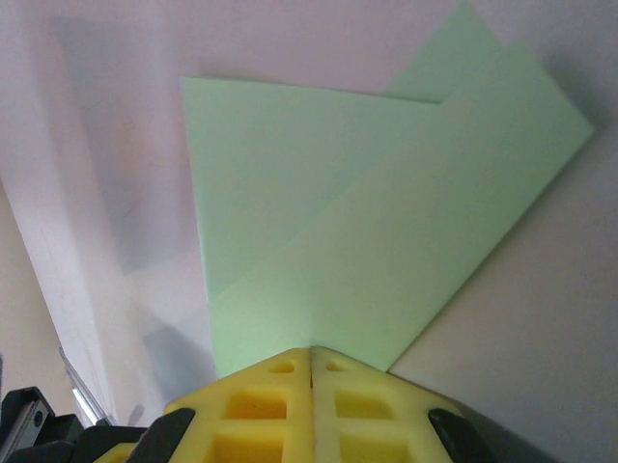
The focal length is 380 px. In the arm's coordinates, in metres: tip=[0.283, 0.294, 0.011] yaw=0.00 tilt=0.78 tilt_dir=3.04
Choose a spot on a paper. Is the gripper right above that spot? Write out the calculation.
Paper: at (357, 285)
Where the gripper would land: (316, 364)
Offset right in the picture ≈ 0.012 m
Offset up in the picture ≈ 0.028 m
Picture right, in the arm's axes = (cos(yaw), sin(yaw)) = (cos(0.00), sin(0.00)) = (1.000, 0.000)
Picture up, in the arm's axes = (-sin(yaw), cos(yaw)) = (0.000, 1.000)
Move = offset right * picture right + offset up * picture up = 0.012 * (1.000, 0.000) + 0.028 * (0.000, 1.000) = (0.012, 0.028) m
Target = tip + move = (0.283, 0.294) + (0.012, 0.028) = (0.295, 0.322) m
Length of the move = sqrt(0.012^2 + 0.028^2) = 0.030 m
Lined up (within 0.02 m)? 0.030 >= 0.02, so no
